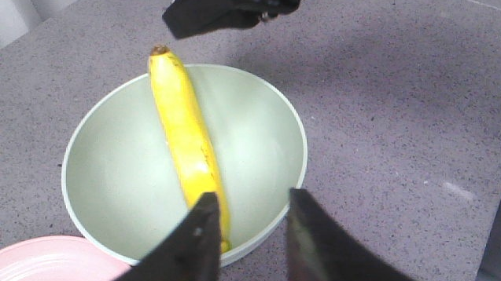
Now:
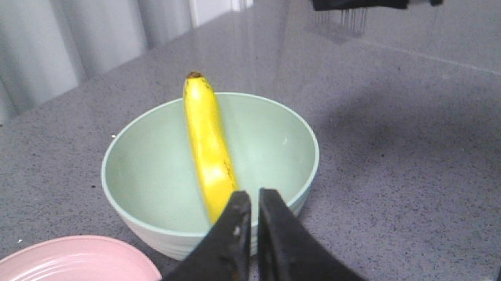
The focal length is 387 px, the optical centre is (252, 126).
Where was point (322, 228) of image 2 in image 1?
hidden
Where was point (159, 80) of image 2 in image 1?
[123, 22]
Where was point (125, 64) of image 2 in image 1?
[82, 0]
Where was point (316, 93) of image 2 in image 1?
[302, 39]
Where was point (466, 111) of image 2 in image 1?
[463, 60]
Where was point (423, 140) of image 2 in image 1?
[416, 98]
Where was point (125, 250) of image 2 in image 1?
[100, 252]
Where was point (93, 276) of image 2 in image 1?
[69, 277]
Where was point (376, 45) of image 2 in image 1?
out of view
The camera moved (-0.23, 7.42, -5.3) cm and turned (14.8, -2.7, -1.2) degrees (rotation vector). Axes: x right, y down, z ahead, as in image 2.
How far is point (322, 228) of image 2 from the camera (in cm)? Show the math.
Match in image 1: hidden, so can't triangulate
Estimated depth ≈ 40.2 cm
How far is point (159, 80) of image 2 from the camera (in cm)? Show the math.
Match in image 1: (123, 22)
Lens distortion: small
Corrected for the turn = (123, 22) rotated by (-14.8, 2.7, 1.2) degrees = (148, 123)
Parallax in y = 123 - 80 = 43 px
Pixels from centre = 123 - 126 = -3 px
Depth = (focal length · move down - pixels from centre · move ahead) / parallax = (387 · 7.42 - (-3) · (-5.3)) / 43 = (2871.54 - 15.9) / 43 = 2855.64 / 43 = 66.4 cm
